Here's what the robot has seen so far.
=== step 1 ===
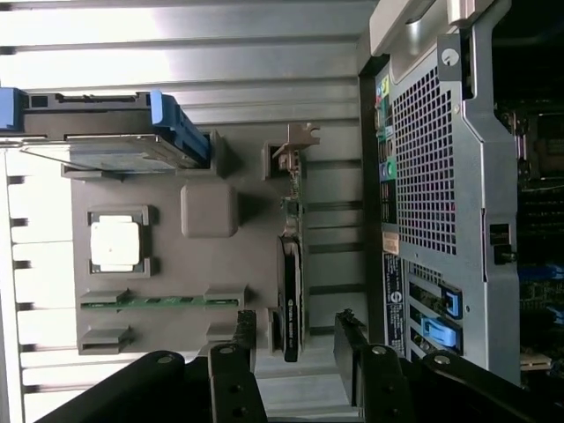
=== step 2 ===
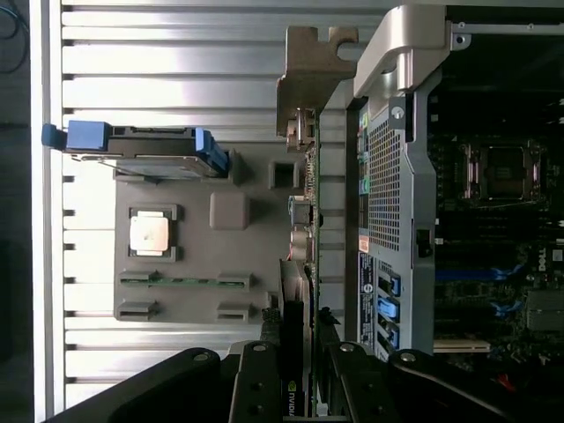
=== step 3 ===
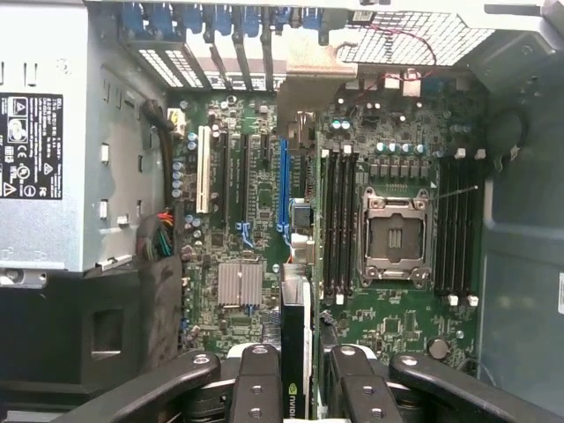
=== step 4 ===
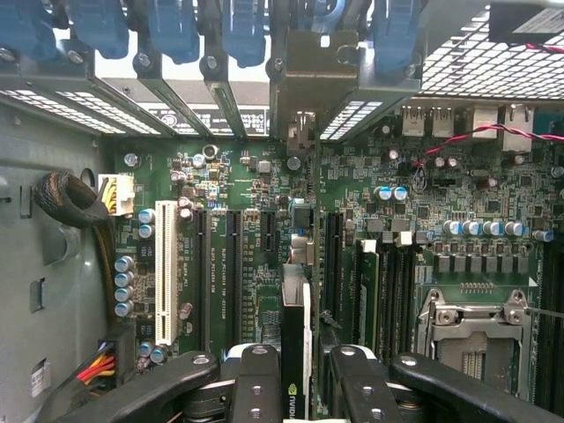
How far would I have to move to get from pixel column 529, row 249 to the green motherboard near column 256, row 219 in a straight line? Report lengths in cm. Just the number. 17.8
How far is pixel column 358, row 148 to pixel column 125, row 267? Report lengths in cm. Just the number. 16.1
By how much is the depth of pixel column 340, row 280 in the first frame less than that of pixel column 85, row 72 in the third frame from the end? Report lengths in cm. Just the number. 7.5
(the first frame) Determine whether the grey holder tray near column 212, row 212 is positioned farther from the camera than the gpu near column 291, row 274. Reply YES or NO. NO
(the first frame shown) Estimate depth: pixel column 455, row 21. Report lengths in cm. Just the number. 17.2
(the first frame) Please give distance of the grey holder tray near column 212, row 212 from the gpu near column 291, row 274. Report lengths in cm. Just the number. 9.0
